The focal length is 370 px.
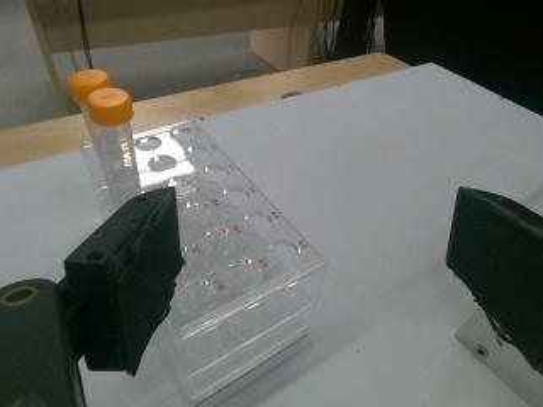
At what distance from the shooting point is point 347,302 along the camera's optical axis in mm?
249

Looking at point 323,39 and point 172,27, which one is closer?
point 172,27

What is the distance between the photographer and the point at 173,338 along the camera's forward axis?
15.1 cm

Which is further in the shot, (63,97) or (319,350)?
(63,97)

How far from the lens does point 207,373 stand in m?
0.196

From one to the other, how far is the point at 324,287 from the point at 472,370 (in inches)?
3.99

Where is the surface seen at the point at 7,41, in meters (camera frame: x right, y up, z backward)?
(-1.564, 0.962, -2.187)

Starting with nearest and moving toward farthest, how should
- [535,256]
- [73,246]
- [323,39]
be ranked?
[535,256]
[73,246]
[323,39]

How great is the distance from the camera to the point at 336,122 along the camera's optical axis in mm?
420

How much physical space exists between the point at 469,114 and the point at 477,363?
342mm

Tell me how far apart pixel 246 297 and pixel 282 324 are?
51 millimetres

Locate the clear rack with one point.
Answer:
(229,273)

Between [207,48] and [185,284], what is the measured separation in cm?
235.4

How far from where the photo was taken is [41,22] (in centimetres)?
124.0

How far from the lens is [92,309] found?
65mm

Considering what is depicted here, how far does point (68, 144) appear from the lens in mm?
384

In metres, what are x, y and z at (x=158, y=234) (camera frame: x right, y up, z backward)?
(-0.025, -0.007, -0.081)

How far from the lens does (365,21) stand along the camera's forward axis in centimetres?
141.3
